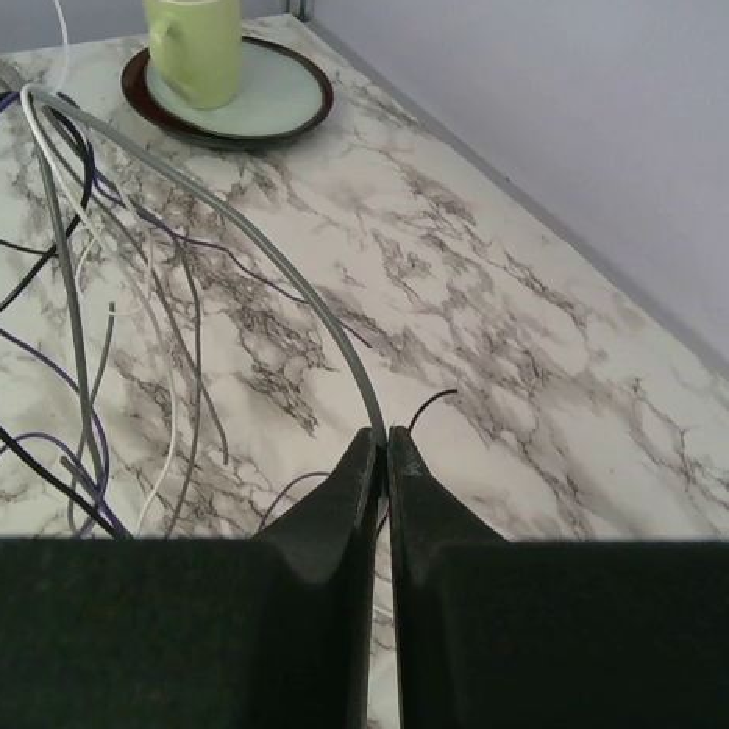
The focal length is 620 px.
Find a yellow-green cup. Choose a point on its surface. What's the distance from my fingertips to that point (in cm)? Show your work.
Where the fingertips would meet: at (371, 444), depth ≈ 14.9 cm
Yellow-green cup: at (195, 27), depth ≈ 51.0 cm
Forward = object depth - fingertip depth = 51.0 - 14.9 = 36.1 cm
Right of the fingertips ≈ -16.1 cm
Down from the fingertips ≈ -30.6 cm
Distance = √(forward² + right² + down²) = √(36.1² + (-16.1)² + (-30.6)²) = 50.0 cm
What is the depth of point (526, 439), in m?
0.435
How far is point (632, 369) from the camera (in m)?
0.496
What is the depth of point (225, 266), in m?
0.490
